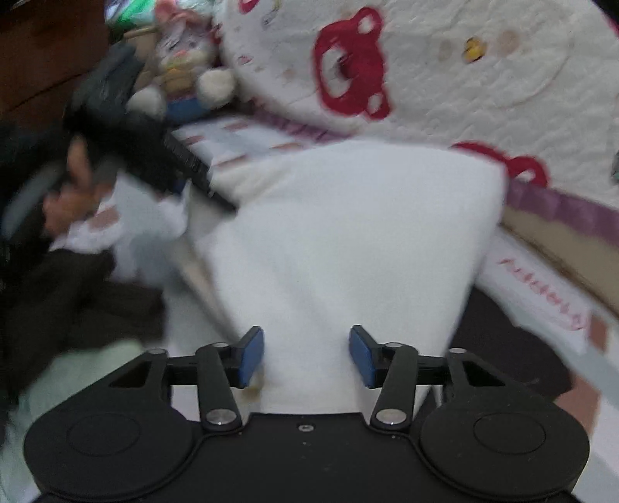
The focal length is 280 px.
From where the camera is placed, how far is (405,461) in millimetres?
45

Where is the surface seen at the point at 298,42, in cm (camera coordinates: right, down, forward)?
(-2.3, -54.0, 54.2)

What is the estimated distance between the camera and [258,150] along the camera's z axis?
1.848 ft

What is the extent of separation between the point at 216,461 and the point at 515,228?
49.8 cm

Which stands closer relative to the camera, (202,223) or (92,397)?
(92,397)

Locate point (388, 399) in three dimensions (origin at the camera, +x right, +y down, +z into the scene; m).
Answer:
(0.020, 0.033, 0.066)

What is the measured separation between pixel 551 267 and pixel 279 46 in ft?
2.54

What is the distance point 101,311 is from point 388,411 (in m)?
0.26

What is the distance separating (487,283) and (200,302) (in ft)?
1.05

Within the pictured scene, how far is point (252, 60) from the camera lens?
654mm

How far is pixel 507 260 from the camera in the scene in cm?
33.2

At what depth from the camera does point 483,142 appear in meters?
0.37

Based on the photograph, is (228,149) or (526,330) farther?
(228,149)

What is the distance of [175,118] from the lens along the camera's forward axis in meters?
0.74

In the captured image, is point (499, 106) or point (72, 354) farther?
point (499, 106)

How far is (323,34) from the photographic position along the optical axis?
48.2 cm

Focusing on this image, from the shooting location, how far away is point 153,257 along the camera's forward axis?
1.029 feet
